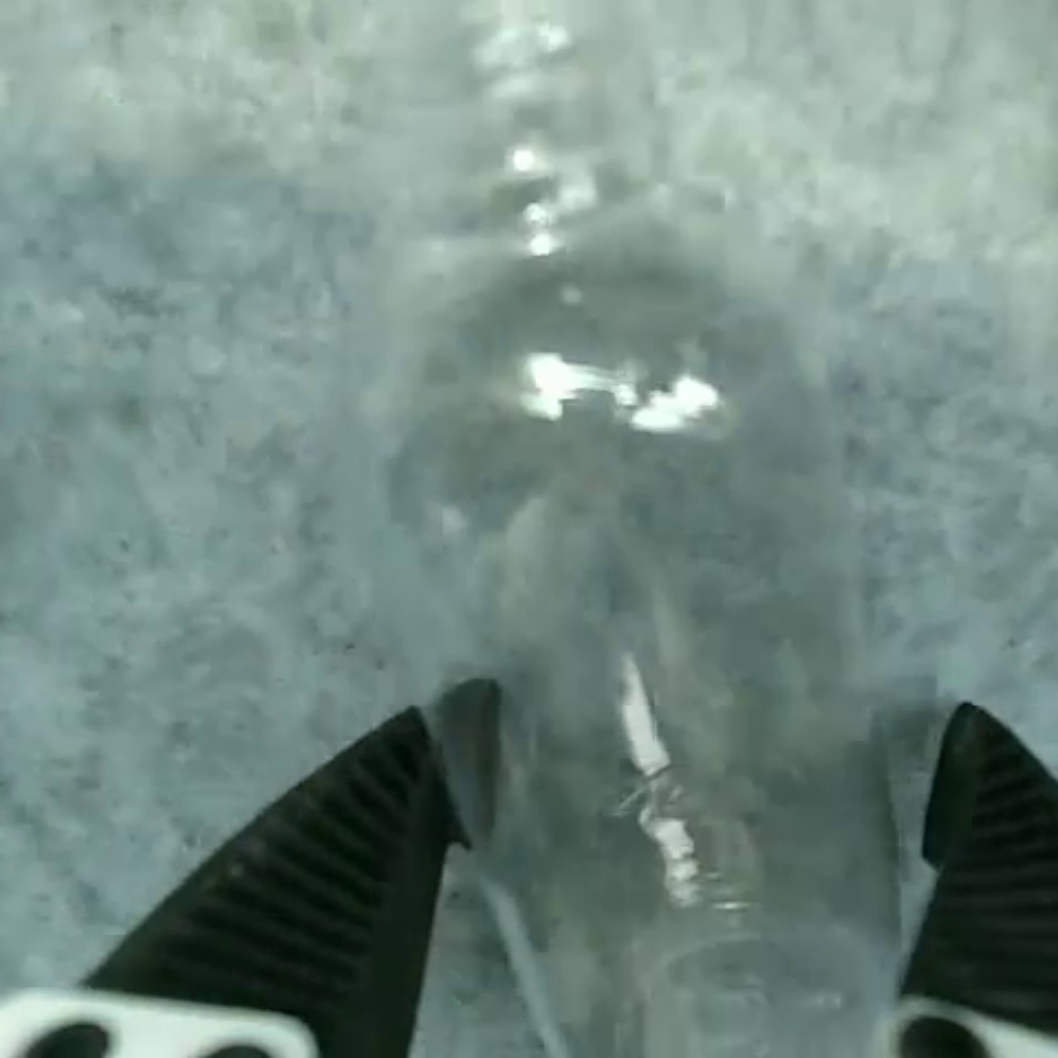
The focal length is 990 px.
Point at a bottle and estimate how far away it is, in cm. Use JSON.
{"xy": [605, 474], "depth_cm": 10.4}
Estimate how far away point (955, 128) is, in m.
0.09
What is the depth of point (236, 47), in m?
0.09
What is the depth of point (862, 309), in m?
0.10
